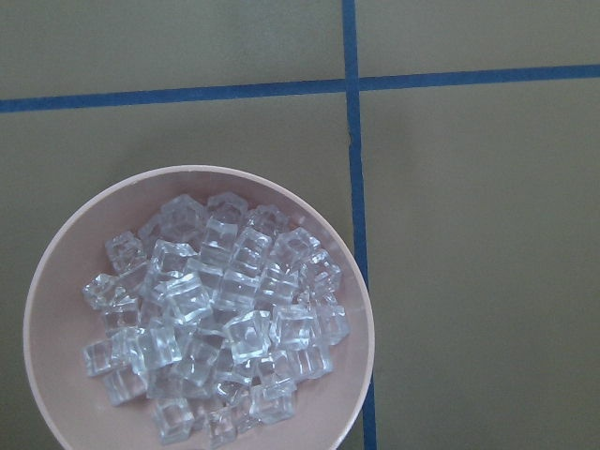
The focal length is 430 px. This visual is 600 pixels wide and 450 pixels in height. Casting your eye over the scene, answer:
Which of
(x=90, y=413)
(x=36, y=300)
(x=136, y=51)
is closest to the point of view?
(x=36, y=300)

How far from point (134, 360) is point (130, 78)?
0.692 feet

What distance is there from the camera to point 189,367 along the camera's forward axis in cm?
28.8

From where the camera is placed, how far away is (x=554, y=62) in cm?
33.6

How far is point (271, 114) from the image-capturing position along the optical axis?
0.338 m

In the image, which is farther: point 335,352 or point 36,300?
point 335,352

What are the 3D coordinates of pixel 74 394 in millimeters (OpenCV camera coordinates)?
(-144, 108, 275)

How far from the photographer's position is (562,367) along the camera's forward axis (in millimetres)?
348

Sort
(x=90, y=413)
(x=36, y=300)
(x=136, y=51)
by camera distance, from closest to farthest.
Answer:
(x=36, y=300)
(x=90, y=413)
(x=136, y=51)

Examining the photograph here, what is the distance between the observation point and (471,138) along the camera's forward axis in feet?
1.113

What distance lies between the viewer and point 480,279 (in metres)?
0.345

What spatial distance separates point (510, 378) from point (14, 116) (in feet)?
1.459

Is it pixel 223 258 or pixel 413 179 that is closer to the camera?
pixel 223 258

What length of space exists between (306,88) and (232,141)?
71mm

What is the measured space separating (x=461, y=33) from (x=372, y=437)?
0.327 m

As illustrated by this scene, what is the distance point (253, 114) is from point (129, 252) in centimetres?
13.8

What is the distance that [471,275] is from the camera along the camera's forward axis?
345mm

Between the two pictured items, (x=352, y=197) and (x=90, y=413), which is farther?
(x=352, y=197)

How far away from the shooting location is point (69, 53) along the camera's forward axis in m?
0.336

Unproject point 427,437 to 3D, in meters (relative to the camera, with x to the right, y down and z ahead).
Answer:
(0.103, 0.173, 0.350)

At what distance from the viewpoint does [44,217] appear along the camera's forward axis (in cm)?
34.3

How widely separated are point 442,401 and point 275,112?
0.875 ft

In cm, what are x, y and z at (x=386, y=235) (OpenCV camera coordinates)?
(6.8, 1.0, 34.3)
